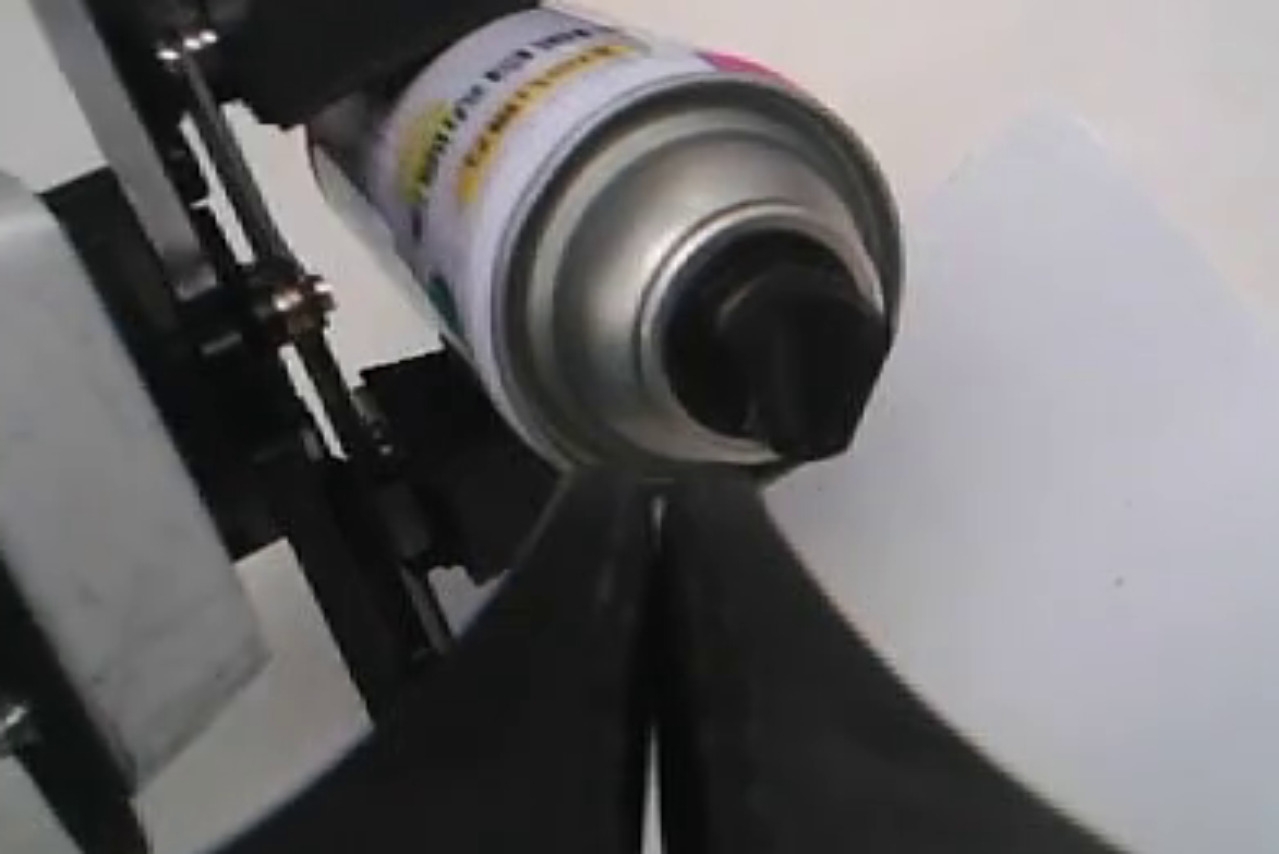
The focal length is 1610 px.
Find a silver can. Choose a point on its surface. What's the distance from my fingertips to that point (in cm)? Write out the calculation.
Where the fingertips would meet: pixel (653, 667), depth ~ 12.0 cm
Silver can: pixel (574, 152), depth ~ 20.6 cm
Ahead = object depth - fingertip depth = 20.6 - 12.0 = 8.6 cm
Right of the fingertips ~ -0.9 cm
Down from the fingertips ~ -4.2 cm
Distance = sqrt(ahead**2 + right**2 + down**2) = sqrt(8.6**2 + (-0.9)**2 + (-4.2)**2) = 9.6 cm
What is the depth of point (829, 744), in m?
0.078
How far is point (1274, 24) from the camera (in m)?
0.383
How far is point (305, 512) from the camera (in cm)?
26.7
